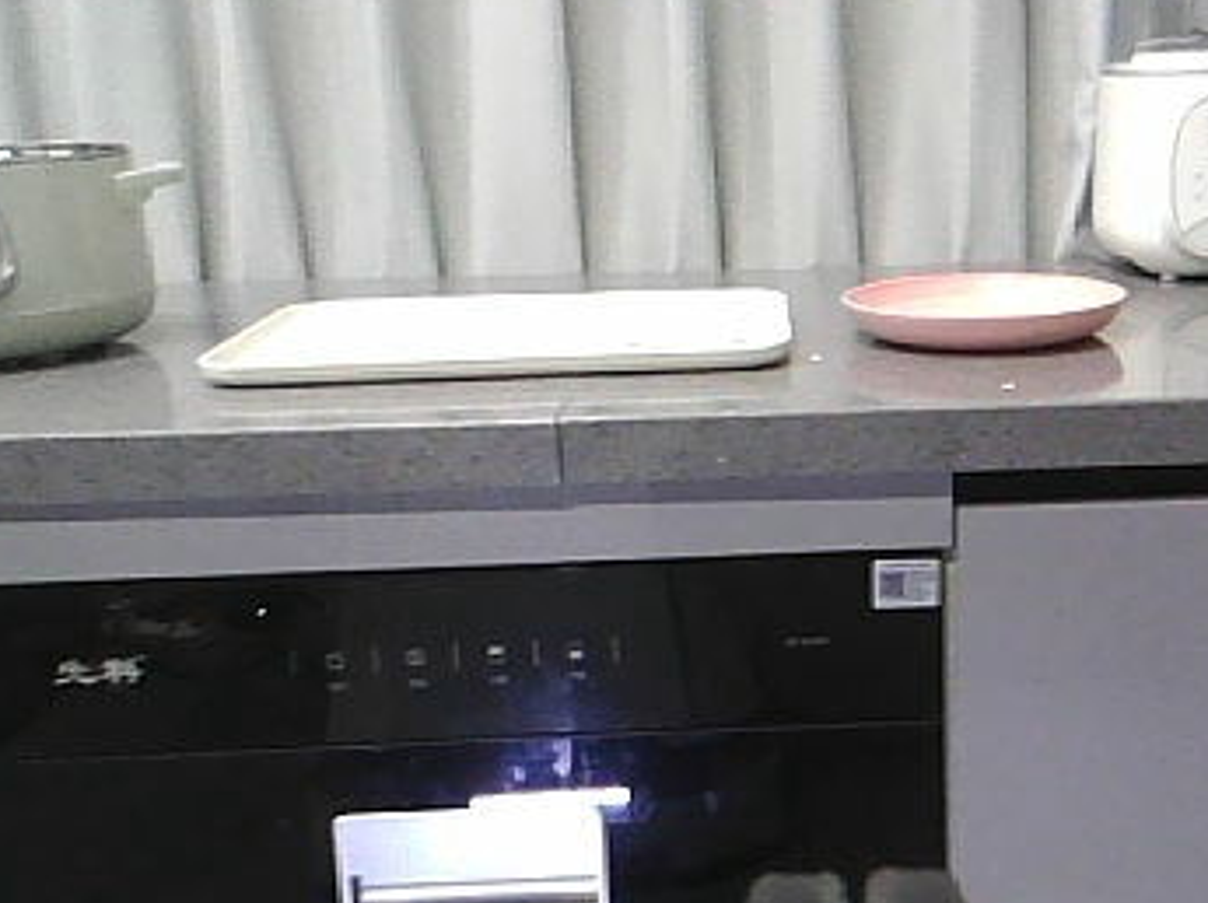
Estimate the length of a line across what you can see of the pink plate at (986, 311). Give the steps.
True span ~ 17.9 cm
Opposite edges: (849, 311), (1118, 311)
Span in the image = 1118 - 849 = 269 px
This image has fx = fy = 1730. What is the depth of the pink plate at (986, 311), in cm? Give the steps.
Distance from the camera = focal length * true span / span in the image = 1730 * 17.9 / 269 = 115.1 cm
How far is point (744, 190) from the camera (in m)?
1.597
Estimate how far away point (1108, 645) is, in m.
1.047
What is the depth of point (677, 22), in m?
1.508
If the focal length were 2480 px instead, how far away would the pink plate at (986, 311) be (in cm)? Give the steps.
Distance from the camera = focal length * true span / span in the image = 2480 * 17.9 / 269 = 165.0 cm
